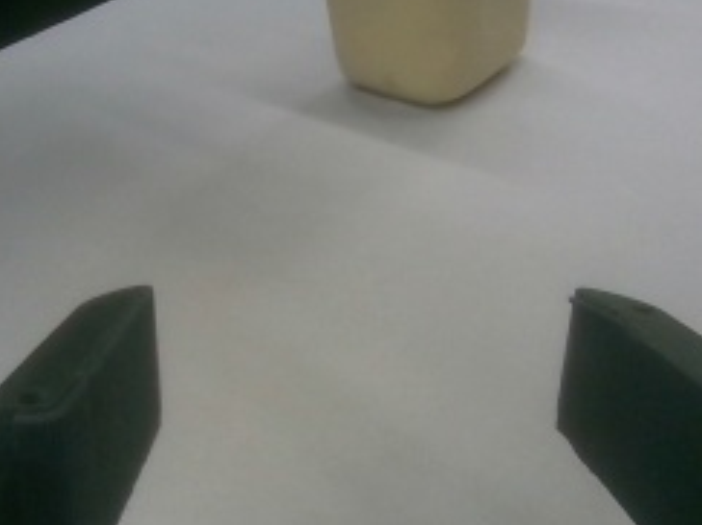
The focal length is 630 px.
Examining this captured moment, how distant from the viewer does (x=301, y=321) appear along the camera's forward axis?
0.226 m

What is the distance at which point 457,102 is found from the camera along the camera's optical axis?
331mm

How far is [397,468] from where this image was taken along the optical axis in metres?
0.178

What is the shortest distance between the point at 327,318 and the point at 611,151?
150 mm

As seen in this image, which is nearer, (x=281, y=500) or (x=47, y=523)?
(x=47, y=523)

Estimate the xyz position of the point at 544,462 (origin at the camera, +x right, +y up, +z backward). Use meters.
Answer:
(0.053, -0.055, -0.175)

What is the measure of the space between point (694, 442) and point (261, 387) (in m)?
0.149

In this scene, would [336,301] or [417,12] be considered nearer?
[336,301]

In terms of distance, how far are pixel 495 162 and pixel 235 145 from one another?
132mm

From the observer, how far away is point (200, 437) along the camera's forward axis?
7.58 inches

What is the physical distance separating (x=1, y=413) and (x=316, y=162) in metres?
0.250

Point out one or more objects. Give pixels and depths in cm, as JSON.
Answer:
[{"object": "cup", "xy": [429, 12], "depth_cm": 28.9}]

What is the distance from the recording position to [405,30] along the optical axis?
0.300 metres

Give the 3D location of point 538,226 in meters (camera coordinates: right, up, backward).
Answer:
(0.072, 0.014, -0.250)

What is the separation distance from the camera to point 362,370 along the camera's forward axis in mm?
206

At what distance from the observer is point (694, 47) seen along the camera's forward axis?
13.46 inches

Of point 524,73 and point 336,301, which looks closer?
point 336,301

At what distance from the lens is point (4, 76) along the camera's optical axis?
1.453 ft
